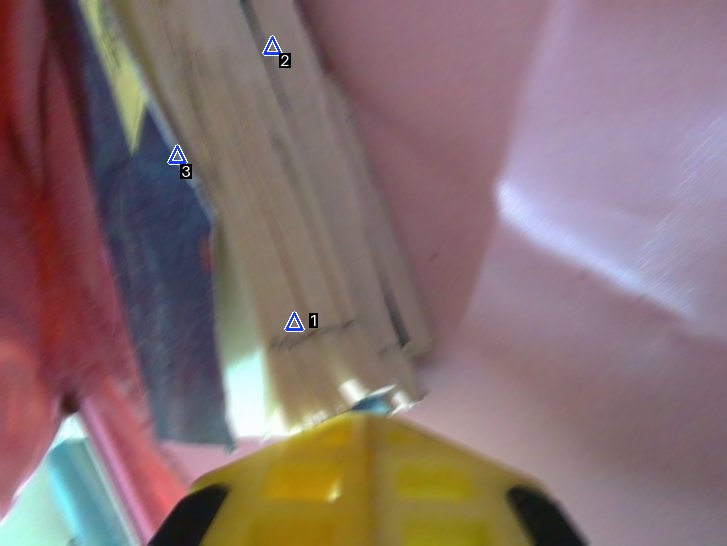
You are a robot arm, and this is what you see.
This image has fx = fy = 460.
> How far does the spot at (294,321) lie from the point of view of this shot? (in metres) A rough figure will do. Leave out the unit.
0.11
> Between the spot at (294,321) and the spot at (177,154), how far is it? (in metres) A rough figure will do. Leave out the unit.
0.05
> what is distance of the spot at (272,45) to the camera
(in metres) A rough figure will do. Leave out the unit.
0.12
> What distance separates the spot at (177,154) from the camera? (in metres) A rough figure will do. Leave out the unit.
0.11
